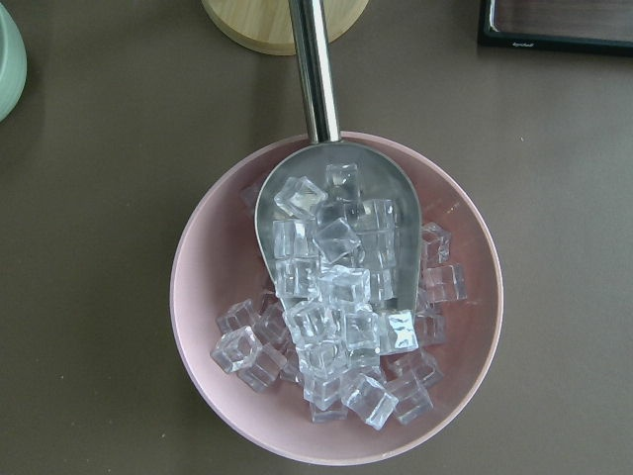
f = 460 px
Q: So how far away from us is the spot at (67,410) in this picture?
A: The depth is 0.377m.
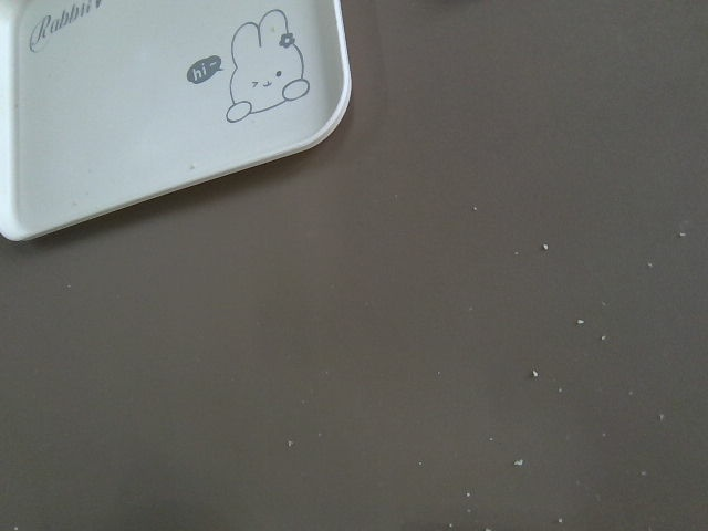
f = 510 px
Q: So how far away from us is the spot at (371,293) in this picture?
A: The depth is 0.271m.
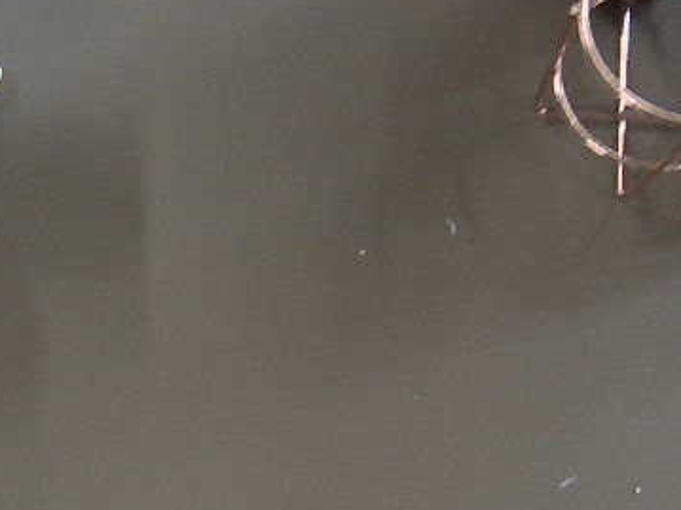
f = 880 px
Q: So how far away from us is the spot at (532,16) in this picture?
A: The depth is 0.457m.
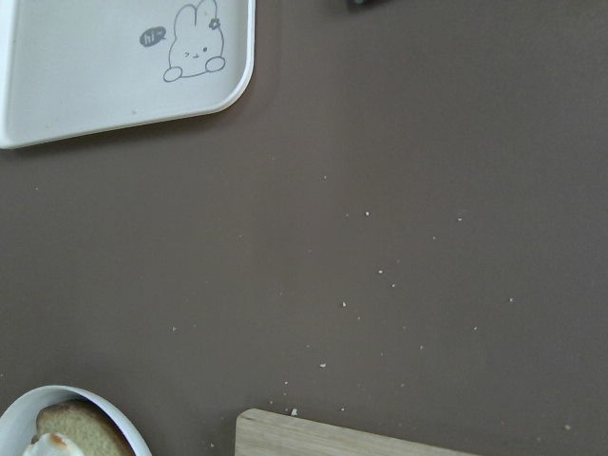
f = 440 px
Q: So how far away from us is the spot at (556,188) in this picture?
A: The depth is 0.229m.
